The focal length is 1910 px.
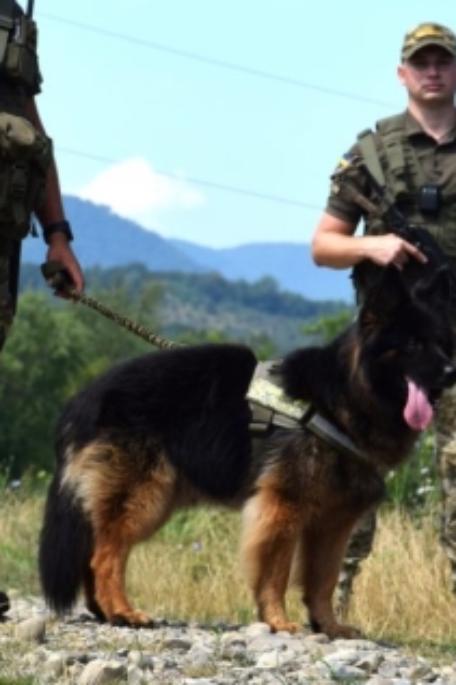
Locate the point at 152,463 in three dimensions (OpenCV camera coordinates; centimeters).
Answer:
(-31, 50, 795)

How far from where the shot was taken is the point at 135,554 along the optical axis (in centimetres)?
1189

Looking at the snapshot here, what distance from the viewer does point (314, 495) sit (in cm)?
779

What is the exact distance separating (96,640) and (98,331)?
2059 inches

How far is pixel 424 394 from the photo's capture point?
25.2 feet

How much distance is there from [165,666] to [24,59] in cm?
249

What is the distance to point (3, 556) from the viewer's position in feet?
39.3

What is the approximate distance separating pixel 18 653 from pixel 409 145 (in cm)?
311

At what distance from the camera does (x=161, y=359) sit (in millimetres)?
8074

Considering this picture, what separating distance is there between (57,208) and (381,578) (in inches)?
107

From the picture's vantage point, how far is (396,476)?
1318 cm

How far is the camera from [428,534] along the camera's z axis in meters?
10.8

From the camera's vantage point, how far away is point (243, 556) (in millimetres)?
7845

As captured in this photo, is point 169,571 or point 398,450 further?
point 169,571

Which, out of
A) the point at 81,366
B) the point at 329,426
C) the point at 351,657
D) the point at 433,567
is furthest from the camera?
the point at 81,366

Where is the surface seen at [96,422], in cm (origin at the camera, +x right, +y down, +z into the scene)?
(-55, 33, 795)

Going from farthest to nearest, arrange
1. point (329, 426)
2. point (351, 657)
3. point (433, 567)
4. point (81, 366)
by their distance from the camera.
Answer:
point (81, 366) → point (433, 567) → point (329, 426) → point (351, 657)

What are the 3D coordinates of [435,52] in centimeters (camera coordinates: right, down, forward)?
(90, -126, 838)

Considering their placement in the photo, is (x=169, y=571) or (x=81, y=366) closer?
(x=169, y=571)

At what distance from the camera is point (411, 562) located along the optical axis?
382 inches

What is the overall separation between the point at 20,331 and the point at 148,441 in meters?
40.4

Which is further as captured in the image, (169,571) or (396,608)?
(169,571)

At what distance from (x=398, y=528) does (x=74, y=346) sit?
1594 inches
